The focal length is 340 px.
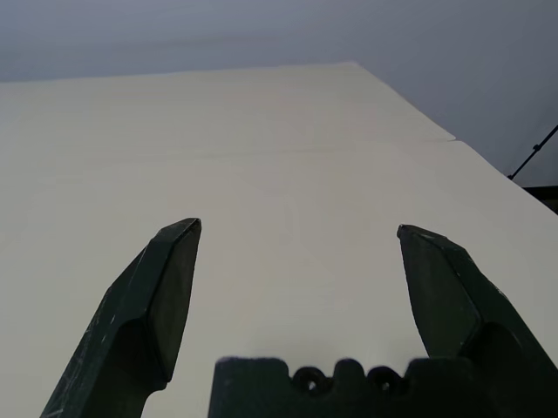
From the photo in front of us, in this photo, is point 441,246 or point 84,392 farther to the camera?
point 441,246

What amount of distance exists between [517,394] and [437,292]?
0.098 feet

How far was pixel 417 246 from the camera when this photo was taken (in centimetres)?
10.6

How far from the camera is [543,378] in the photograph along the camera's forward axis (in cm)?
6.2

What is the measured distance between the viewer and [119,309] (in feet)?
0.237

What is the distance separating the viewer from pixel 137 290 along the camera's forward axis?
7.7 cm

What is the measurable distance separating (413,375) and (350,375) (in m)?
0.011

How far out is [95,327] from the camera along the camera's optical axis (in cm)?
6.9

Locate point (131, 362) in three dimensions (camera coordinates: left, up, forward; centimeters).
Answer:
(3.0, -3.2, 7.1)

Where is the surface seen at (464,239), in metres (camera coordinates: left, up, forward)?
(-0.138, -0.022, 0.248)

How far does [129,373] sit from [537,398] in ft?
0.259

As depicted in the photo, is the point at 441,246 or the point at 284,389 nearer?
the point at 284,389

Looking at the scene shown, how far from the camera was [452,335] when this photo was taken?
85 millimetres

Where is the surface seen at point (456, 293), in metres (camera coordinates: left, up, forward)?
(-0.045, -0.021, 0.084)

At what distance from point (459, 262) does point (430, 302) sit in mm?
16

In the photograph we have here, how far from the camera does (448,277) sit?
0.089 m

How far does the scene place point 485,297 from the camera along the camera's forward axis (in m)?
0.078

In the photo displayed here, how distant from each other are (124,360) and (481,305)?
0.255ft

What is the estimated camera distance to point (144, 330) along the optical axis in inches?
2.86

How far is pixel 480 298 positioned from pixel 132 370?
79 mm

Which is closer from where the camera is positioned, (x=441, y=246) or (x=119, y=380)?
(x=119, y=380)
